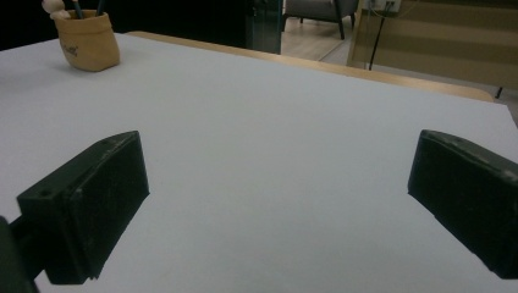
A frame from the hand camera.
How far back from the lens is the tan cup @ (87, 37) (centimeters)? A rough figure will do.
Somewhere near 39 centimeters.
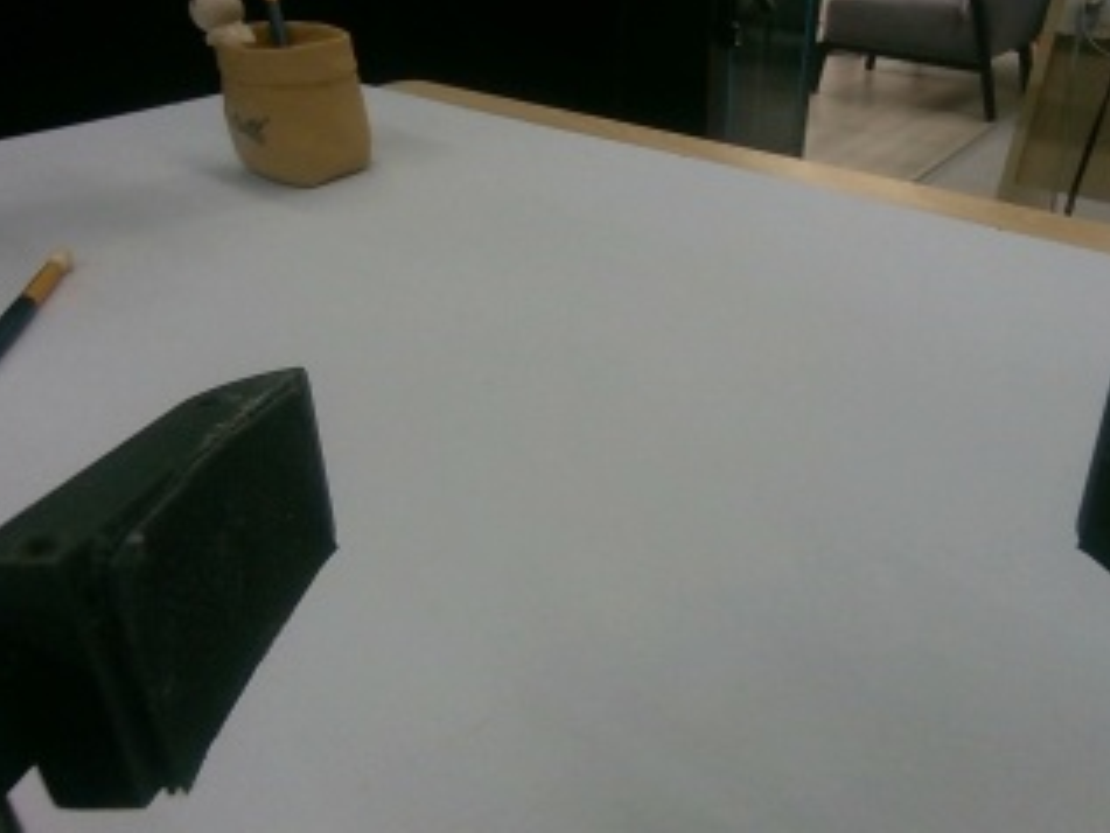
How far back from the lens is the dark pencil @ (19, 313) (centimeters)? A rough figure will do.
Somewhere near 31 centimeters.
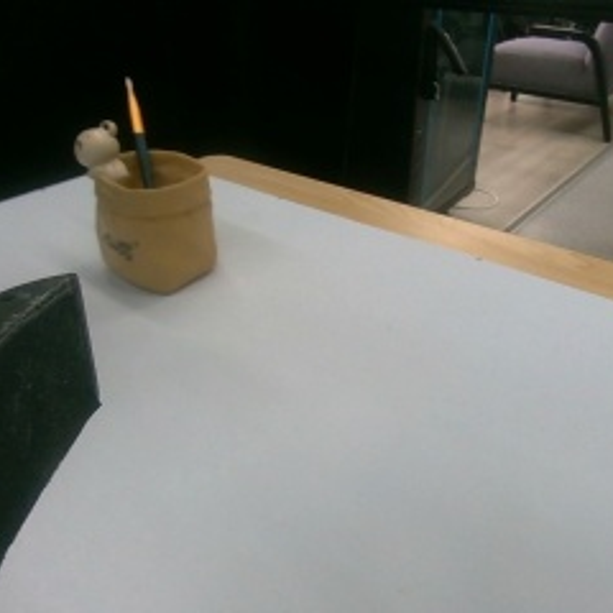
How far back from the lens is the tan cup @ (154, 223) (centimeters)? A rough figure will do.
Somewhere near 35 centimeters.
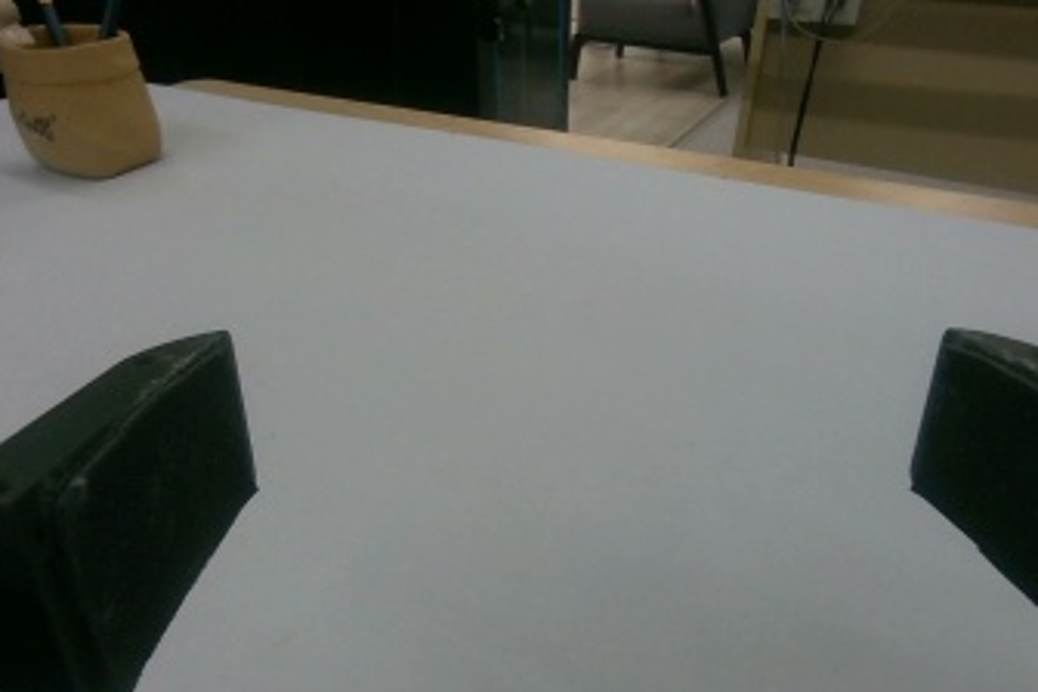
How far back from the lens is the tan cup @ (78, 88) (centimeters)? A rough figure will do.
Somewhere near 39 centimeters.
